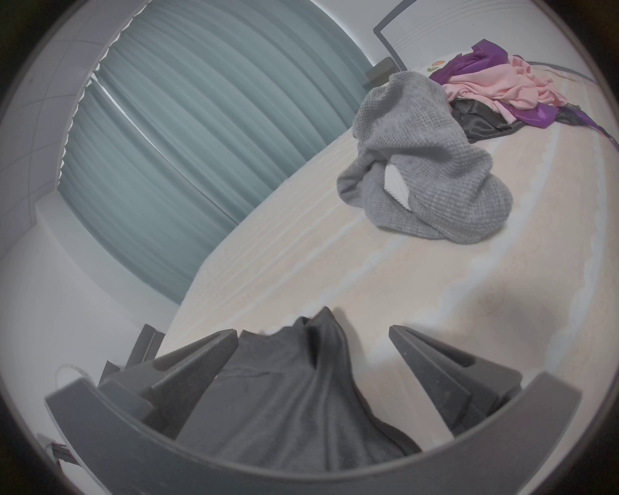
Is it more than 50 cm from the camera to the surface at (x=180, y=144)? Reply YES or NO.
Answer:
YES
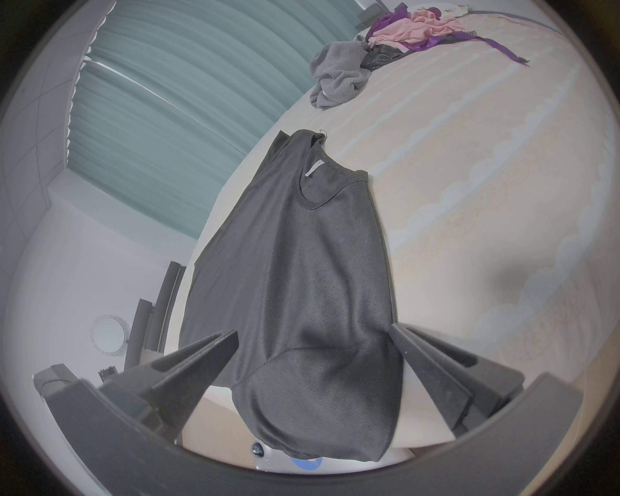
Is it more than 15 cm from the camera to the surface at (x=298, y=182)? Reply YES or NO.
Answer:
YES
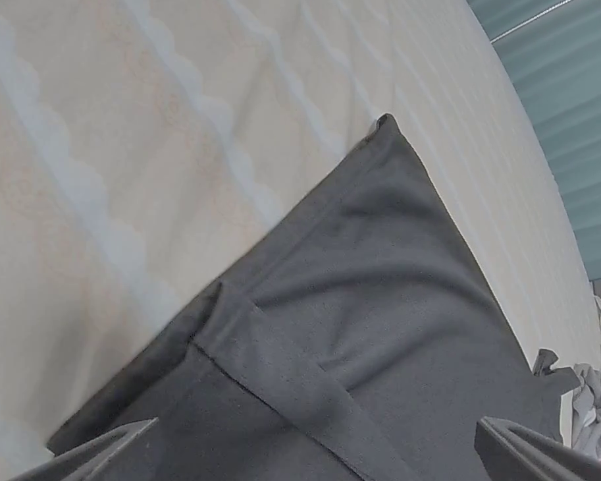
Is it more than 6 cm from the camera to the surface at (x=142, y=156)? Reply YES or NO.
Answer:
YES
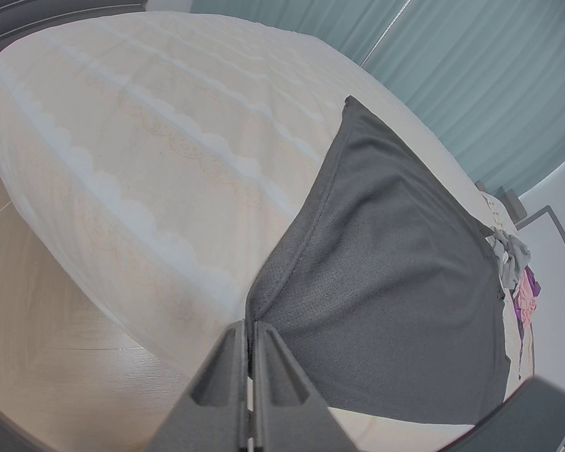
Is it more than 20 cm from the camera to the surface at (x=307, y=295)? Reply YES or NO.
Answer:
NO
